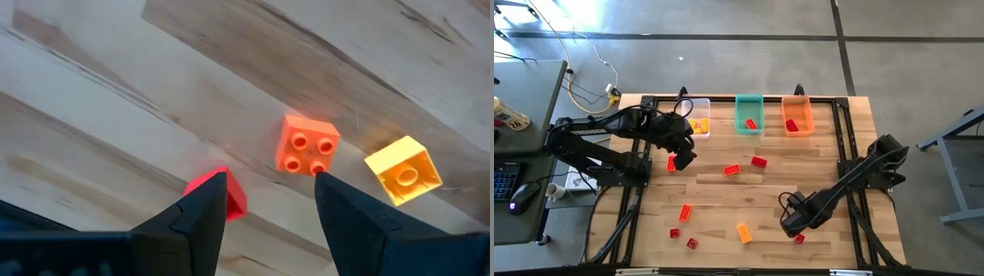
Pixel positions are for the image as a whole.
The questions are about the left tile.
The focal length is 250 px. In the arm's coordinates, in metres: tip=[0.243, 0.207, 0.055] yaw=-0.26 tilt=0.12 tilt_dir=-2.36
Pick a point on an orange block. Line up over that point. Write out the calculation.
Orange block: pixel (308, 144)
Going straight down, the gripper lands at: (271, 124)
Error right in the picture ≈ 0.022 m
Error up in the picture ≈ -0.005 m
Picture right, in the arm's axes = (cos(yaw), sin(yaw)) = (cos(-0.26), sin(-0.26)) = (0.966, -0.257)
Picture up, in the arm's axes = (-sin(yaw), cos(yaw)) = (0.257, 0.966)
Move = error right × picture right + error up × picture up = 0.022 × (0.966, -0.257) + (-0.005) × (0.257, 0.966) = (0.020, -0.010) m
Target = tip + move = (0.243, 0.207) + (0.020, -0.010) = (0.263, 0.197) m
Length of the move = √(0.020² + (-0.010)²) = 0.022 m
Already lined up (within 0.02 m)? 0.022 ≥ 0.02, so no
